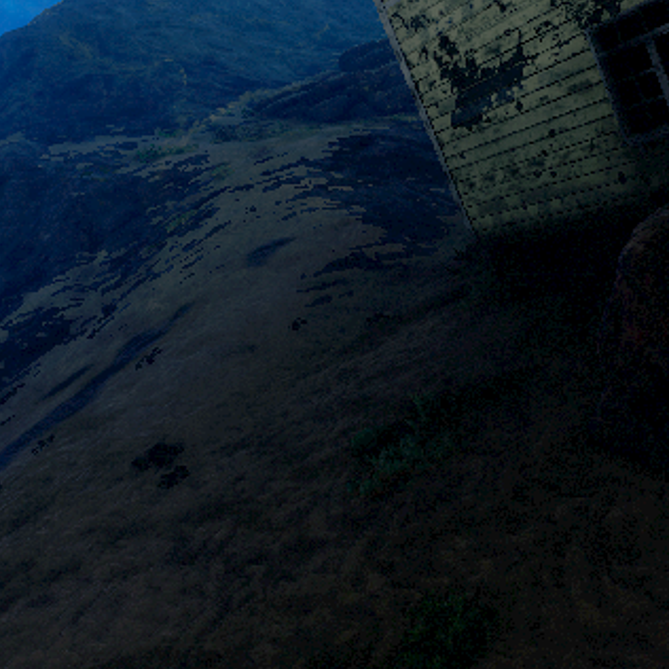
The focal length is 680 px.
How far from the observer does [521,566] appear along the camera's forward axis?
470 centimetres

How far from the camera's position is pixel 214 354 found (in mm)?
14222

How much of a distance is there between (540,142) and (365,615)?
640 centimetres

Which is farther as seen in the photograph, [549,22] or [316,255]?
[316,255]

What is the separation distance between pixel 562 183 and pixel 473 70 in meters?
2.08

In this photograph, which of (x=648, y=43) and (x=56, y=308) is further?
(x=56, y=308)

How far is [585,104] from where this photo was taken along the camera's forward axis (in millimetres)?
7953

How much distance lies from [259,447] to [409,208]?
13.2m

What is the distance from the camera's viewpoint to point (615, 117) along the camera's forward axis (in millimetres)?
7734

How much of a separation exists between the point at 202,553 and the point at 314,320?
296 inches

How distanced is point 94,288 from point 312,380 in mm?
15209

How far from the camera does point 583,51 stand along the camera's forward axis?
7.62 meters

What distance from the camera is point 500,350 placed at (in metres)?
8.76

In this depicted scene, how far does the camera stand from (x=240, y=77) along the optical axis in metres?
44.2

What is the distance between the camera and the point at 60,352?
2155 centimetres

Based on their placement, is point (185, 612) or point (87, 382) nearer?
point (185, 612)

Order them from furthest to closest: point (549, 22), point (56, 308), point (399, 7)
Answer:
point (56, 308), point (399, 7), point (549, 22)

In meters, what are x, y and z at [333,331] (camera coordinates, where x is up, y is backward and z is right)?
(0.15, -13.55, 0.04)

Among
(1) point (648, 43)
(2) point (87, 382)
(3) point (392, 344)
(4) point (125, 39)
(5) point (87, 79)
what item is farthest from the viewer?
(4) point (125, 39)

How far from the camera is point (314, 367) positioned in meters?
12.1

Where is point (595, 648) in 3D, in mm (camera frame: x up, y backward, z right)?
(-1655, -3836, 1428)

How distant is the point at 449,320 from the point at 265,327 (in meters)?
4.78

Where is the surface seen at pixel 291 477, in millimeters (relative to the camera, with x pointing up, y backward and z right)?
(-1500, -7983, -423)
